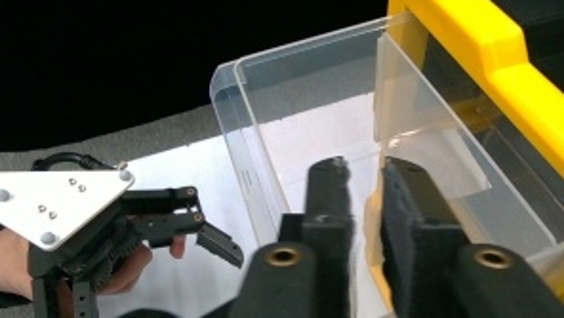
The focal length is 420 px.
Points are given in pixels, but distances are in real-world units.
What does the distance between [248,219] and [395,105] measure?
30.2 centimetres

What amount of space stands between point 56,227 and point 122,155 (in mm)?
1062

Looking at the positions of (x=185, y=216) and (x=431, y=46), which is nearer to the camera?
(x=431, y=46)

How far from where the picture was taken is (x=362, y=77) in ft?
0.641

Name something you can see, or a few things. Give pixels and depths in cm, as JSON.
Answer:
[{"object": "organizer", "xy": [530, 86], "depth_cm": 12.6}, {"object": "open drawer", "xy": [319, 122], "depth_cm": 21.1}]

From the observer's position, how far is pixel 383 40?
0.588 ft

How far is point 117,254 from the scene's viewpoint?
0.300 m

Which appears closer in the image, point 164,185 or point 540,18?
point 540,18

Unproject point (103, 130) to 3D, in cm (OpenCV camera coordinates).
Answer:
(-51.9, -8.4, 127.2)

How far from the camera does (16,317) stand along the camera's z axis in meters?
1.129

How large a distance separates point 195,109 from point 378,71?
3.746 ft

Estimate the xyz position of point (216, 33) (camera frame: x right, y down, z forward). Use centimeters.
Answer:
(-16.5, -32.3, 108.3)

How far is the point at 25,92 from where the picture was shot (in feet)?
3.684

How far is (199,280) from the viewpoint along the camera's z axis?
42.8cm

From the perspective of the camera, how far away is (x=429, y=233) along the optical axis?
7.2 centimetres

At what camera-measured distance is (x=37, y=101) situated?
1150mm

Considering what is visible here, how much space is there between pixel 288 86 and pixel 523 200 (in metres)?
0.107

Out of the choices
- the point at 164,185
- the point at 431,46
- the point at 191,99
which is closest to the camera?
the point at 431,46
